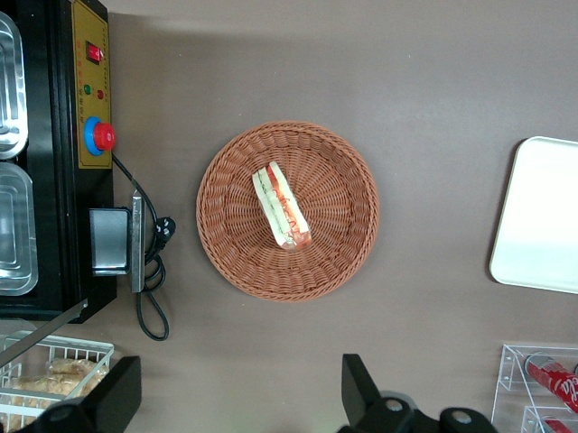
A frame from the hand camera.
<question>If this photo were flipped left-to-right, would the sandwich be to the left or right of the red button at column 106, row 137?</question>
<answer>left</answer>
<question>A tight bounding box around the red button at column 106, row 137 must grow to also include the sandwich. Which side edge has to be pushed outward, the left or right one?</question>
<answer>right</answer>
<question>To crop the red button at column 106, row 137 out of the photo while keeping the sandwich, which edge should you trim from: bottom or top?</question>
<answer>top</answer>
